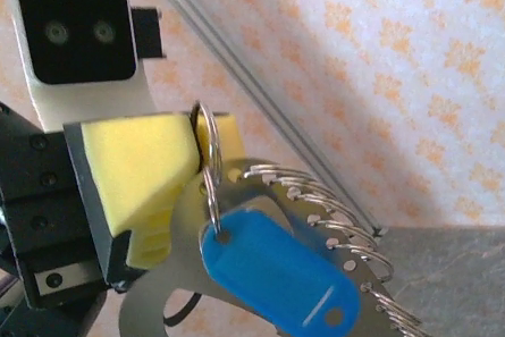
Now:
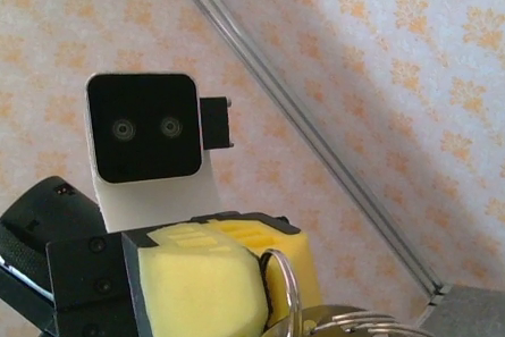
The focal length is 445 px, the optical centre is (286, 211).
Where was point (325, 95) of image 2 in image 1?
[262, 43]
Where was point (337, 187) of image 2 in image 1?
[278, 137]
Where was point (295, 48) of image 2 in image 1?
out of view
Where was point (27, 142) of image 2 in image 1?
out of view
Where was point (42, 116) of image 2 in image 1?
out of view
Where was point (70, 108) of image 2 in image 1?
out of view
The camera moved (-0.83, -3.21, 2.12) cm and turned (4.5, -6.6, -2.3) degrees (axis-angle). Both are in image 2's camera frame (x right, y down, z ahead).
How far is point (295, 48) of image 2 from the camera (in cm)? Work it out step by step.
Same point in image 1: out of view, so can't triangulate
Depth ≈ 74.5 cm
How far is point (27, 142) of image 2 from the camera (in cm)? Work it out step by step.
Same point in image 1: out of view, so can't triangulate
Depth ≈ 71.0 cm
